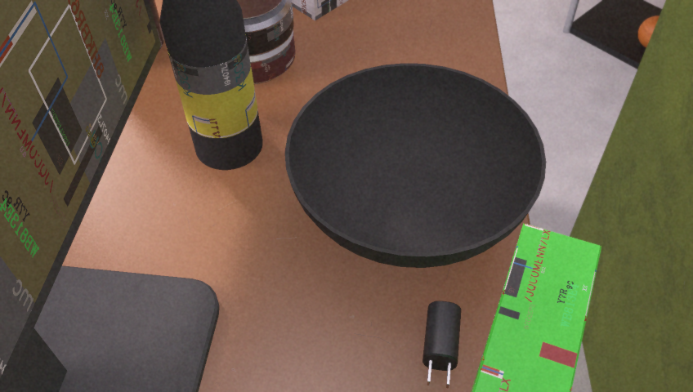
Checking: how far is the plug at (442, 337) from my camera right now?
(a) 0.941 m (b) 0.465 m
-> b
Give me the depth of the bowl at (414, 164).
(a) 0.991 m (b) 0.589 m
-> b
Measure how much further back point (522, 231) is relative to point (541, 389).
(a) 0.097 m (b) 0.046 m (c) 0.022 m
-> b
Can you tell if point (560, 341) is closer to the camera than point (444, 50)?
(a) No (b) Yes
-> b
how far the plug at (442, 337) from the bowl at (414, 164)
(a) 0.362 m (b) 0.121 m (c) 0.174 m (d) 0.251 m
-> c
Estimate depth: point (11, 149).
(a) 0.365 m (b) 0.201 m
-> a
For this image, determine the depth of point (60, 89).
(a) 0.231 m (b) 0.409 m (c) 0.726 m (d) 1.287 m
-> b
